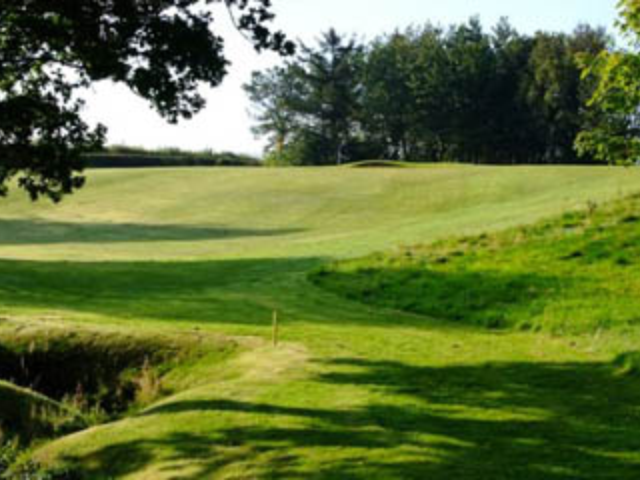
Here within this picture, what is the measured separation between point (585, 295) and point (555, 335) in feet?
13.6

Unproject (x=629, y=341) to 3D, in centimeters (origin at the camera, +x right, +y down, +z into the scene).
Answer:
(616, 202, 1971)

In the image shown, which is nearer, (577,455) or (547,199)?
(577,455)

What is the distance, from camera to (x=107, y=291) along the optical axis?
107ft

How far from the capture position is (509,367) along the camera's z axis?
18613mm

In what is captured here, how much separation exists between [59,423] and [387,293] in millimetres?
15789

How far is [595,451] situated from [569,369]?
604cm

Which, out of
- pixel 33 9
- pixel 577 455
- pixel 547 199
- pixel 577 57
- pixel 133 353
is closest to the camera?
pixel 577 455

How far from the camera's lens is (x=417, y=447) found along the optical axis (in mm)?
12728

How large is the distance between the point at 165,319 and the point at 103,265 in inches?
646

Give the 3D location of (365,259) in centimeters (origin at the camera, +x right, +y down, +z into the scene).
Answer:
(175, 75, 3845)

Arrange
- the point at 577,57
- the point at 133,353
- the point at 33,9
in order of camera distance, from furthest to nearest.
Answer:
the point at 577,57 > the point at 133,353 > the point at 33,9

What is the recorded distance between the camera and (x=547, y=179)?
220 ft

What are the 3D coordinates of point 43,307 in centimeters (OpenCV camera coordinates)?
(-789, 191, 2757)

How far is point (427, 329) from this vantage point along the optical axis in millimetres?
24853

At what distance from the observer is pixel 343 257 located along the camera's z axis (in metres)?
40.6

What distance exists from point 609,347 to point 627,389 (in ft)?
11.6

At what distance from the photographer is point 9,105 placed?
18640 millimetres

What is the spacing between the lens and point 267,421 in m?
14.7

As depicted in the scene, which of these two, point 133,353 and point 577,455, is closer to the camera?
point 577,455

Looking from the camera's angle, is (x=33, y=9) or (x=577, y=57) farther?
(x=577, y=57)

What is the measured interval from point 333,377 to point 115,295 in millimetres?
15485

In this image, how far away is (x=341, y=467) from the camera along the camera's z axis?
39.4 ft
